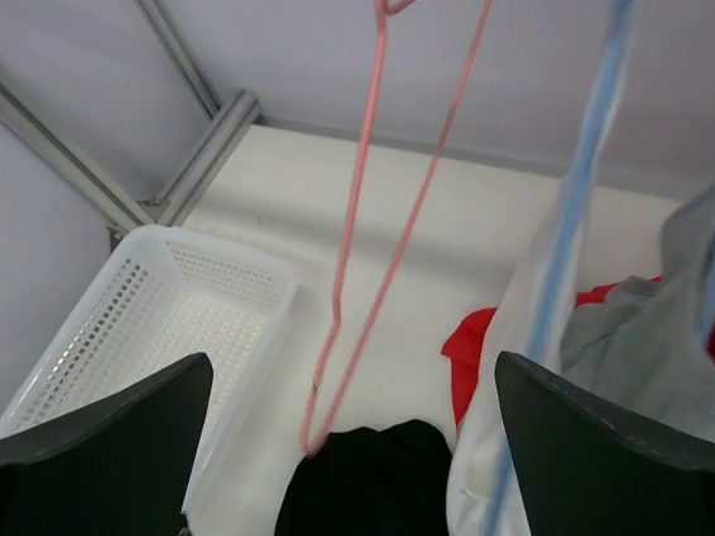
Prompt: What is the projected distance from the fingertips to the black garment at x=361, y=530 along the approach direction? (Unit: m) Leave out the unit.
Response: 0.058

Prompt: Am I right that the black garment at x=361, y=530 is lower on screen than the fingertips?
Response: yes

